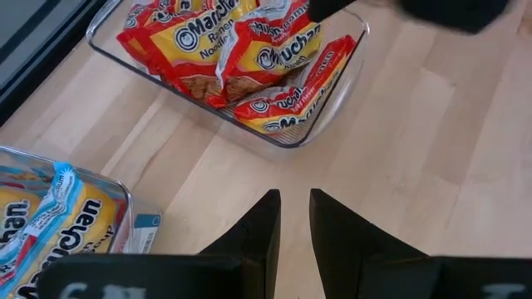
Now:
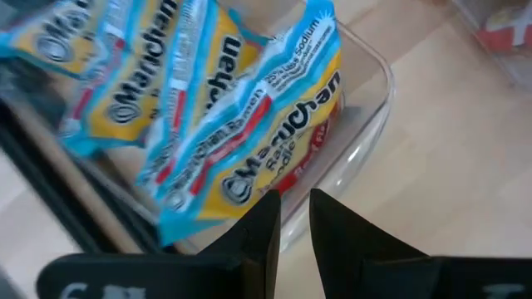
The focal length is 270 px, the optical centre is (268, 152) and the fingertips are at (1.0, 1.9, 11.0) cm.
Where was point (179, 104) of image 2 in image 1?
out of view
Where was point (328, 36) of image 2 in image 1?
[73, 182]
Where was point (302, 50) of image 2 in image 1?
[58, 196]
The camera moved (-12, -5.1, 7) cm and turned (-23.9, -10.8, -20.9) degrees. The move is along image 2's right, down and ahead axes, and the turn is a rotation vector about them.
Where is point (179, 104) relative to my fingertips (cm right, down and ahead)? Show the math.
In image 1: out of view, so can't triangulate
Estimated depth ≈ 15.7 cm
Right of the camera = (x - centre x) · depth / focal length = (179 - 268) · 15.7 / 270 = -5.2 cm
Down from the camera = (y - centre y) · depth / focal length = (104 - 152) · 15.7 / 270 = -2.8 cm
Offset = (right, down, depth) - fingertips = (-5.2, -2.8, 15.7) - (1.0, 1.9, 11.0) = (-6.2, -4.7, 4.7) cm
Between the fingers? no
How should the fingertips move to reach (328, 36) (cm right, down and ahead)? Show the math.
In image 1: (73, 182)
Lens distortion: small
Without the rotation = (73, 182) rotated by (23.9, 10.8, 20.9) degrees = (150, 9)
Parallax in x = 150 - 328 = -178 px
Pixels from centre = 150 - 268 = -118 px
Depth = (focal length · move right - pixels from centre · move ahead) / parallax = (270 · (-12) - (-118) · 7) / (-178) = (-3240 - (-826)) / (-178) = -2414 / (-178) = 13.6 cm
Right of the camera = (x - centre x) · depth / focal length = (328 - 268) · 13.6 / 270 = 3.0 cm
Down from the camera = (y - centre y) · depth / focal length = (36 - 152) · 13.6 / 270 = -5.8 cm
Offset = (right, down, depth) - fingertips = (3.0, -5.8, 13.6) - (1.0, 1.9, 11.0) = (2.0, -7.7, 2.6) cm
Between the fingers? no
